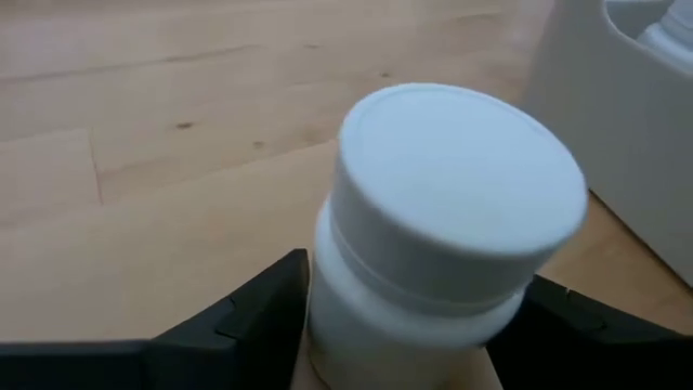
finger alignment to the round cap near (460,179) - Right: 1 centimetre and up: 4 centimetres.
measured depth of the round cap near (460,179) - 6 centimetres.
